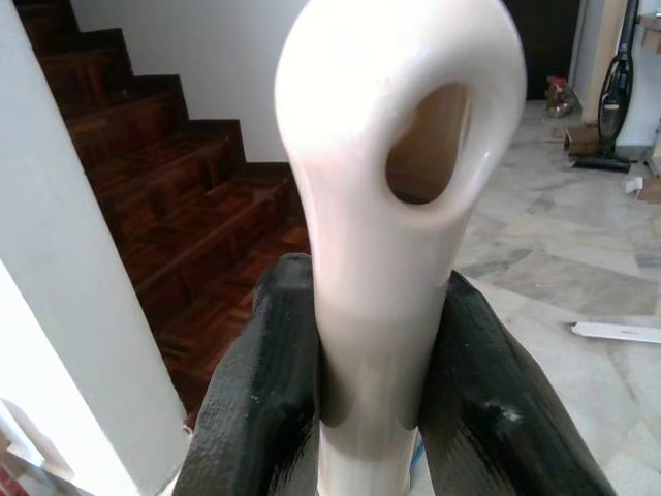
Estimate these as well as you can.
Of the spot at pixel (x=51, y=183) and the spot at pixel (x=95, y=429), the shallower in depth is the spot at pixel (x=51, y=183).
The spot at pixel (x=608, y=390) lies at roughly 97.9 centimeters from the camera.
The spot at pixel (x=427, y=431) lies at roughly 7.6 centimeters from the camera.
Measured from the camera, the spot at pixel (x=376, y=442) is 7.8 centimeters away.
